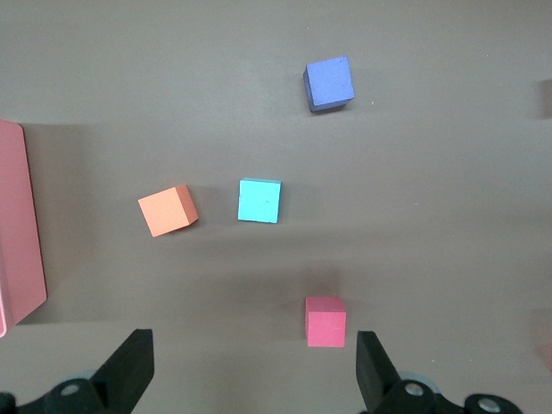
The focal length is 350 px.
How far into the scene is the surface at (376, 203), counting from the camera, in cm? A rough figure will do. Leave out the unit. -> 57
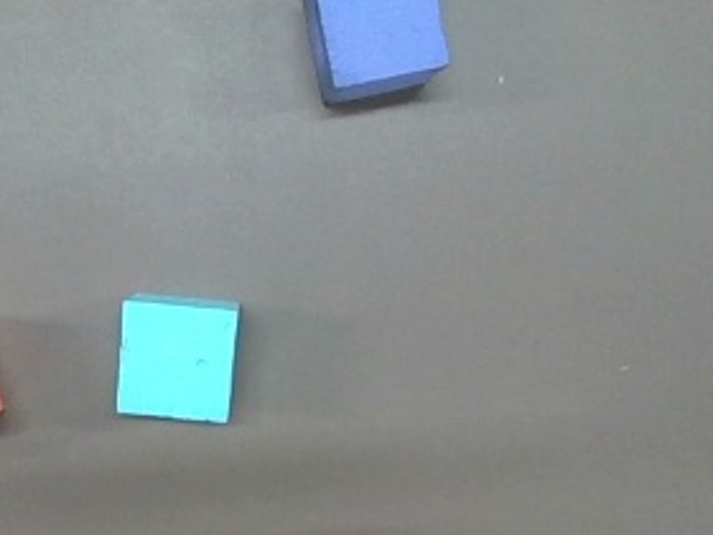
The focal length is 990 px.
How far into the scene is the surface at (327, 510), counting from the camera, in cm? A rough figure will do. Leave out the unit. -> 57
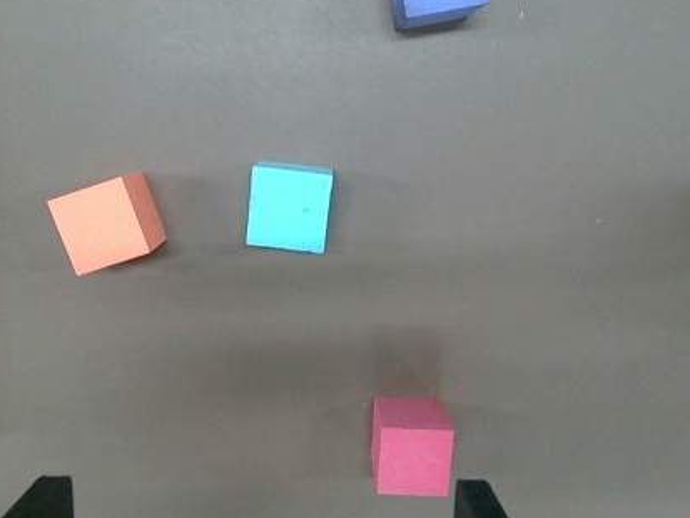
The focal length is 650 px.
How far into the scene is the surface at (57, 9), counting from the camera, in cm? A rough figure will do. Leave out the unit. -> 49
